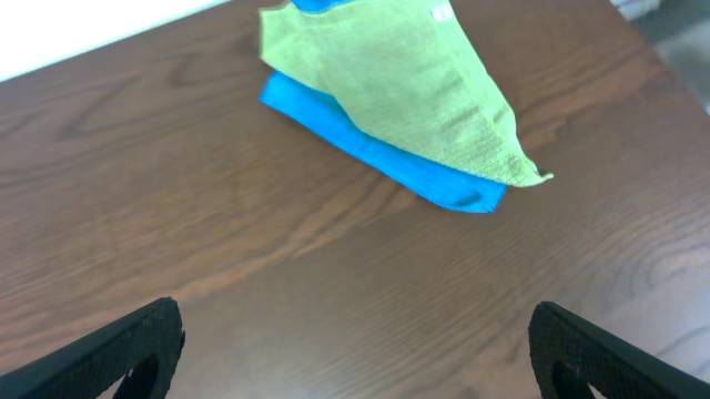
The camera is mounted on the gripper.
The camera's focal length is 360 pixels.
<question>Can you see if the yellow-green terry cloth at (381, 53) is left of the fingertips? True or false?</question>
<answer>False.</answer>
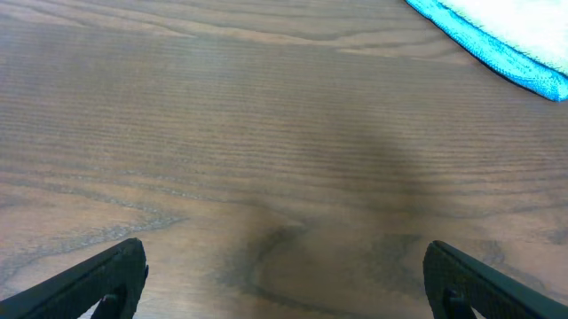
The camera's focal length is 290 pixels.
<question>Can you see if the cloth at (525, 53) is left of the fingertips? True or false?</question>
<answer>False.</answer>
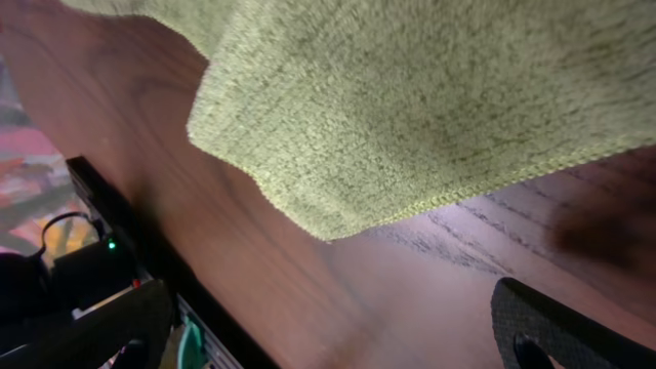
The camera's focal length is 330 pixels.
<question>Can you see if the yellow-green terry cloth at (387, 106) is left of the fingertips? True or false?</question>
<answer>False.</answer>
